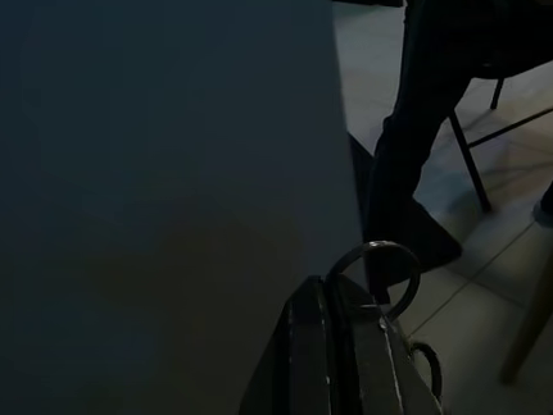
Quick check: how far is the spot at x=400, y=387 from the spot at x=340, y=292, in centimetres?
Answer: 2.6 centimetres
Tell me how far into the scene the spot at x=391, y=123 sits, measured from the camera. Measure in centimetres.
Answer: 107.8 centimetres
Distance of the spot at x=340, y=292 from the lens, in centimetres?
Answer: 9.7 centimetres
